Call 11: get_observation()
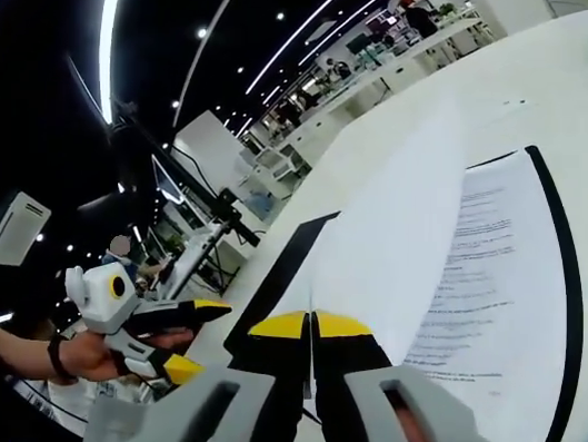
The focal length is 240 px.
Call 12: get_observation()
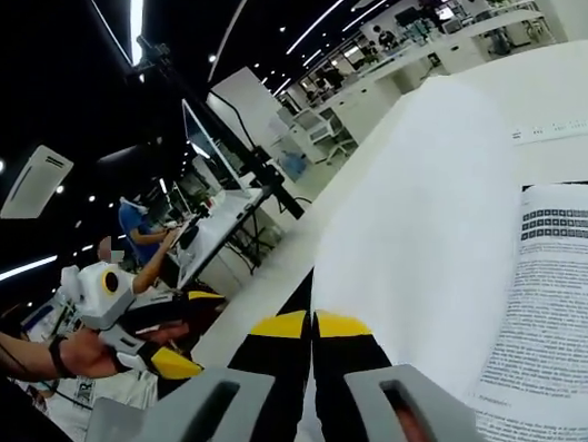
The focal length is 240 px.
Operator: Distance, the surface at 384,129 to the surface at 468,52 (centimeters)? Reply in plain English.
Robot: They're about 167.2 cm apart.
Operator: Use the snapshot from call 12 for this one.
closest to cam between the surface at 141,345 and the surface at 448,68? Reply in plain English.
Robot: Should be the surface at 141,345.
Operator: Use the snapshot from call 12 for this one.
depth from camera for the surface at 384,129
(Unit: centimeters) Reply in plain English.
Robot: The surface at 384,129 sits about 66.9 cm away.
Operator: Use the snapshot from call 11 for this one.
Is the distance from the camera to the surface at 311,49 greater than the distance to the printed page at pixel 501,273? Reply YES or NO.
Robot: YES.
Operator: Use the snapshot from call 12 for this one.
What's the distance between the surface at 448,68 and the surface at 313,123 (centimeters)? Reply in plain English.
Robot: Around 194.9 cm, point to point.
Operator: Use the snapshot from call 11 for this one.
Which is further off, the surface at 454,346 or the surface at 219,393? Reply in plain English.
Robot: Probably the surface at 454,346.
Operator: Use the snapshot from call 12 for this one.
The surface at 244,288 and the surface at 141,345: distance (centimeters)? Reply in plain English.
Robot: Estimated: 33.9 cm.
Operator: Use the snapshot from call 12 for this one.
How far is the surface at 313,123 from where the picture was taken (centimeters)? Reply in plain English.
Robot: The depth is 302.3 cm.
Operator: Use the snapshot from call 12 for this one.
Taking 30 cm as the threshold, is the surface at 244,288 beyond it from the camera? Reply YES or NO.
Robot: YES.
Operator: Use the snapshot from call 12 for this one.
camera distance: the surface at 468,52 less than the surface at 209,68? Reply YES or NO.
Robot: YES.
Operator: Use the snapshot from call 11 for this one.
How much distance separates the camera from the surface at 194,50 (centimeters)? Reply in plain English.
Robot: I'd estimate 262.9 cm.
